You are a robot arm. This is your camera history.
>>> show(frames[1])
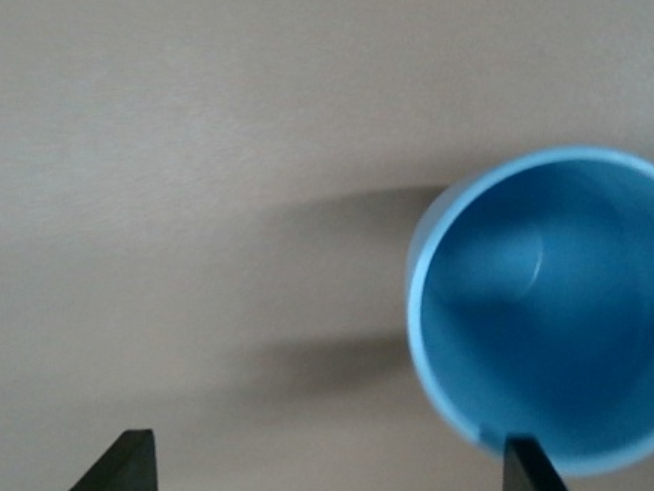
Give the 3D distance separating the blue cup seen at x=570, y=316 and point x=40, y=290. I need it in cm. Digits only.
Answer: 21
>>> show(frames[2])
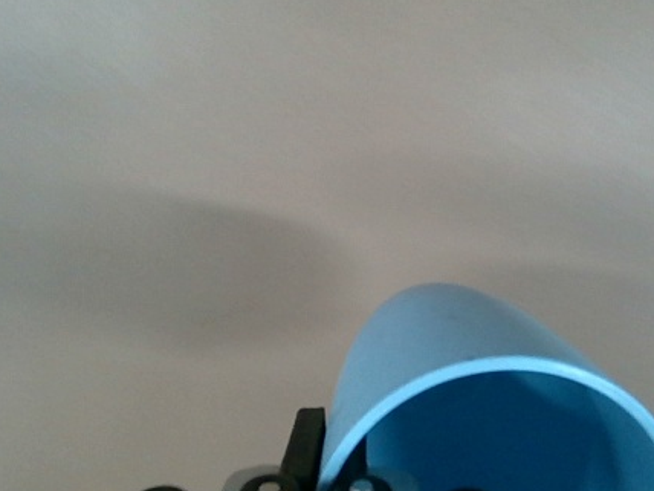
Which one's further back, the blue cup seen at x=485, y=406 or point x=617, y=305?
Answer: point x=617, y=305
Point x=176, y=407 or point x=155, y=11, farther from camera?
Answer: point x=176, y=407
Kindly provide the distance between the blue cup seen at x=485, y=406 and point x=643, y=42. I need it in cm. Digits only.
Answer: 20
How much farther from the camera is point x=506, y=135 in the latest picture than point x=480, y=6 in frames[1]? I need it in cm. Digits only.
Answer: 6
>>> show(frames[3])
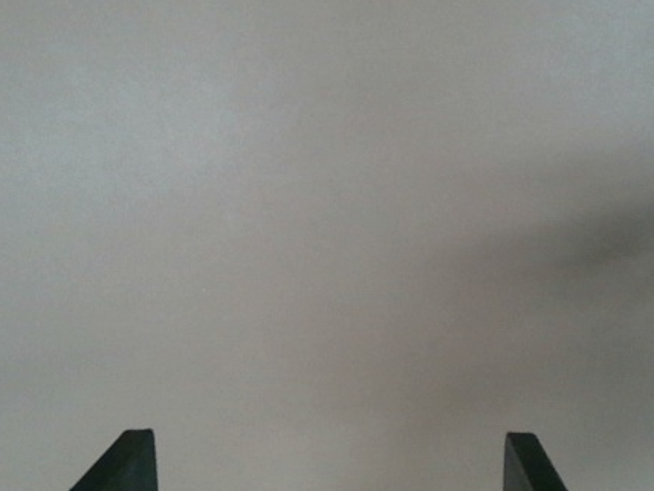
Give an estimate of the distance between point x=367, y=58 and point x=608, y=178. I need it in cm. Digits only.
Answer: 27
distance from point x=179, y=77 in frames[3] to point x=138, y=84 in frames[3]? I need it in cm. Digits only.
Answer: 4
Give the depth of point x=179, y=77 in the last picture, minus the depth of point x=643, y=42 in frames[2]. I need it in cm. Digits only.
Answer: 30
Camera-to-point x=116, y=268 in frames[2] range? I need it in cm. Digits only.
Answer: 31
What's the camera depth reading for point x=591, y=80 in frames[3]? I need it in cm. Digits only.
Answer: 56
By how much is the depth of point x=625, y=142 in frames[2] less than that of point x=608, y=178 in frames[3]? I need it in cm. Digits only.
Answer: 29
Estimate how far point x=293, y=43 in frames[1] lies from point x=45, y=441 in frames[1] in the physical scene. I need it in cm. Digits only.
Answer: 19
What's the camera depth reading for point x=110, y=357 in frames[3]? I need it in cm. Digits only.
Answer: 63
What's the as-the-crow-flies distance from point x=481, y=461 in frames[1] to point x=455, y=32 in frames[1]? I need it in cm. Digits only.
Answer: 18
